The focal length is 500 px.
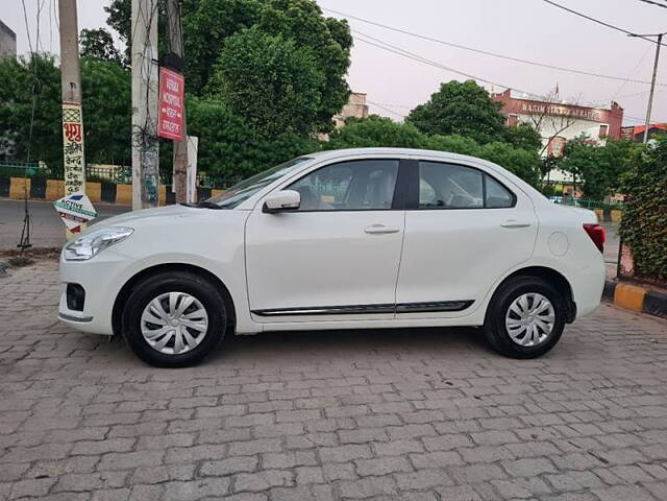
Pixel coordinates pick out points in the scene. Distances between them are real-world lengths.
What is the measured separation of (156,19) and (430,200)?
4.98 meters

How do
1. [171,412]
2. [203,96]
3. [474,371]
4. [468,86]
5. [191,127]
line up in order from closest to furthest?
[171,412] < [474,371] < [191,127] < [203,96] < [468,86]

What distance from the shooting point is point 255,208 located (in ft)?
12.0

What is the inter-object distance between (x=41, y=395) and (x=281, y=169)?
2.32m

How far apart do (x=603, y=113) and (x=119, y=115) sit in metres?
48.3

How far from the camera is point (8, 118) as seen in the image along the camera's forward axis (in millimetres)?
15695

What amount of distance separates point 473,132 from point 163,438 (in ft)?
97.6

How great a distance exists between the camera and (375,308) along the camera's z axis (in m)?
3.81

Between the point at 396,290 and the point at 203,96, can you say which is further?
the point at 203,96

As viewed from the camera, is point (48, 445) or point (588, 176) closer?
point (48, 445)

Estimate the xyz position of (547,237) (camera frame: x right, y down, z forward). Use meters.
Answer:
(1.73, -0.11, 4.03)

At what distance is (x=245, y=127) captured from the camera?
16.4 m

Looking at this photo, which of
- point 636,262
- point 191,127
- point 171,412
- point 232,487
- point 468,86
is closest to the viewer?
point 232,487

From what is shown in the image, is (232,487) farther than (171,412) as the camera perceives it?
No

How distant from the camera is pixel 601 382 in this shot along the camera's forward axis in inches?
147

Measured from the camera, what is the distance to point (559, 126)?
47.2 metres

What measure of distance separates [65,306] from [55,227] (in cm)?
860

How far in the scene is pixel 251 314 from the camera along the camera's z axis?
3.64 metres

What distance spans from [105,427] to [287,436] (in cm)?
101

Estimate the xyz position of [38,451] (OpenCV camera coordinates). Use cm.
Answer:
(-148, 101, 250)

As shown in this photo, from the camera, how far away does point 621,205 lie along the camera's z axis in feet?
22.2

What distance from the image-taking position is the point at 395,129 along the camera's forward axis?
18.4 metres

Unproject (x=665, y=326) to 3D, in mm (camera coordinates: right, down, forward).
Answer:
(3644, 829, 5480)
